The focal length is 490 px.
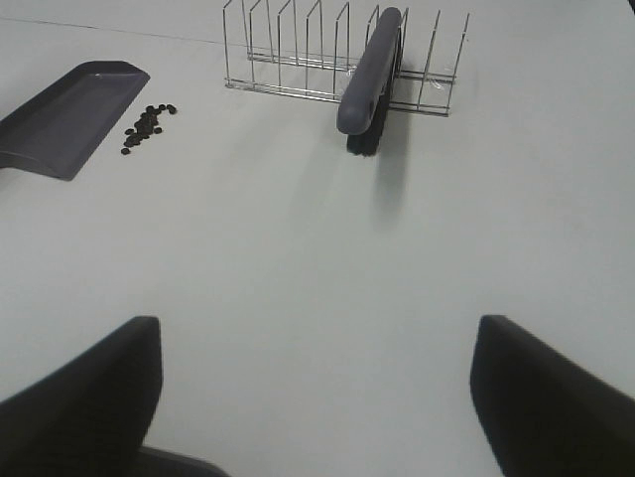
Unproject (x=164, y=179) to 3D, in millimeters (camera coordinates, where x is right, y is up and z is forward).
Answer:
(-167, 45, 539)

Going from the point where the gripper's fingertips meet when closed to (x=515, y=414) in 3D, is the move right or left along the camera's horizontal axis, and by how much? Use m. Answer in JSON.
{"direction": "right", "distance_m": 0.039}

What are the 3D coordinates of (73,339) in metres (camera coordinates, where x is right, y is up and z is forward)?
(-0.198, -0.096, 0.405)

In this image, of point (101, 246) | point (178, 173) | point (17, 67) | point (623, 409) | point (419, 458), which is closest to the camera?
point (623, 409)

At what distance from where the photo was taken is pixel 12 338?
1.331 feet

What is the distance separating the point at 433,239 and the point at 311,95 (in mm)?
283

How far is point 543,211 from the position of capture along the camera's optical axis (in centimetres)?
50.8

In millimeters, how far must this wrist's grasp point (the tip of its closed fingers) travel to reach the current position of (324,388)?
275

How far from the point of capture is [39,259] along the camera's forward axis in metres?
0.461

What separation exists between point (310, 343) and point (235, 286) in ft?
0.286

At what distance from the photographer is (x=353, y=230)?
0.489 m

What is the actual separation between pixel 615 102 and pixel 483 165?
9.14 inches

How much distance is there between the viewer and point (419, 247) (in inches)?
18.63

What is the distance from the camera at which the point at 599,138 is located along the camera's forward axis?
1.941 feet

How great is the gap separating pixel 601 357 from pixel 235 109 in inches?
18.74

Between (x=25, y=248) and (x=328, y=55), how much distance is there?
18.81 inches

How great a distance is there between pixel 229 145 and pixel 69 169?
174 millimetres

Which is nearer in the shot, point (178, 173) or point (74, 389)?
point (74, 389)

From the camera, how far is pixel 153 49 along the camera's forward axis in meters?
0.737

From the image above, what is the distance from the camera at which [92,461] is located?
3.37 inches

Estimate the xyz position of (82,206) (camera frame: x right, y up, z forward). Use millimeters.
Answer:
(-240, 15, 510)

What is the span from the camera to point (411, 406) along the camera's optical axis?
36.9cm

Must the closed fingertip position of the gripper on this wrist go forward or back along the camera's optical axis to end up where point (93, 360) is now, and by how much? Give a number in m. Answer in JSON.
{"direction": "back", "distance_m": 0.028}

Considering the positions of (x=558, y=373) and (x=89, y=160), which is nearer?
(x=558, y=373)

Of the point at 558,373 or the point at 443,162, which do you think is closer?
the point at 558,373

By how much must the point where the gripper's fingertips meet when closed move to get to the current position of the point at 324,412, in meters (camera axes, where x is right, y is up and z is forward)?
(0.005, -0.109, 0.245)

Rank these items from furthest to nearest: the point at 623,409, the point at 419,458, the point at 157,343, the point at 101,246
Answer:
the point at 101,246, the point at 419,458, the point at 157,343, the point at 623,409
